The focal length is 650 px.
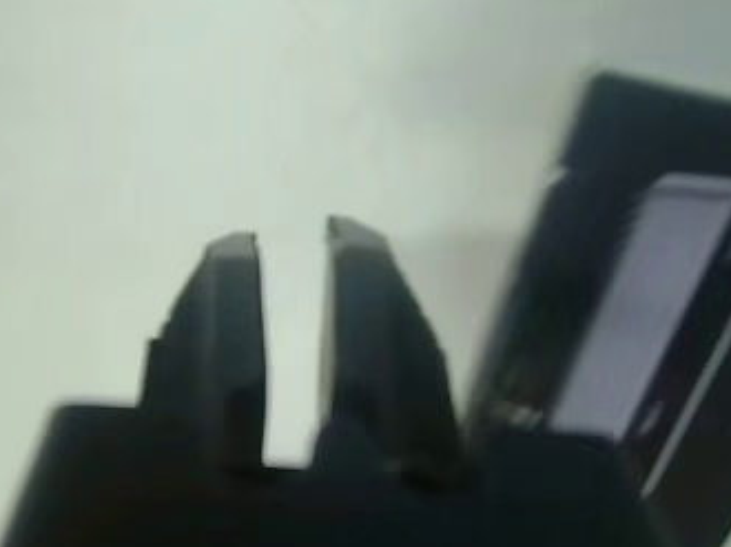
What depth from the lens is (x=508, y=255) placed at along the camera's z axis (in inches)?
6.13

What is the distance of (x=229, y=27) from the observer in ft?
0.525

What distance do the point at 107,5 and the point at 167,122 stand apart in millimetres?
33

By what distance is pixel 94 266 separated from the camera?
0.618 feet

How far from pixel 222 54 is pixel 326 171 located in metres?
0.039

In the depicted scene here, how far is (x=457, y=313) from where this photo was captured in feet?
0.534

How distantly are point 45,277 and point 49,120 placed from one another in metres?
0.048

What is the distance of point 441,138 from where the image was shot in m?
0.153

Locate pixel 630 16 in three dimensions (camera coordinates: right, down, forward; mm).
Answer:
(52, -51, 138)

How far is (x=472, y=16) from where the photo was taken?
14.5 cm

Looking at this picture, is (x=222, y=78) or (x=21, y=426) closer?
(x=222, y=78)

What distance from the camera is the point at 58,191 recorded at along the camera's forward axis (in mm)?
185

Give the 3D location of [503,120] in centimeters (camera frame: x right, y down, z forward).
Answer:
(3.0, -3.3, 14.9)

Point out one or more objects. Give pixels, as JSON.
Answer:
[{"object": "lid", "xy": [687, 317]}]

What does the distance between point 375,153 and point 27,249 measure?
114mm

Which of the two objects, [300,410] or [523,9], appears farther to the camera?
[300,410]

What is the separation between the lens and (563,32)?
141 mm

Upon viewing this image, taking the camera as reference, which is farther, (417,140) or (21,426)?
(21,426)
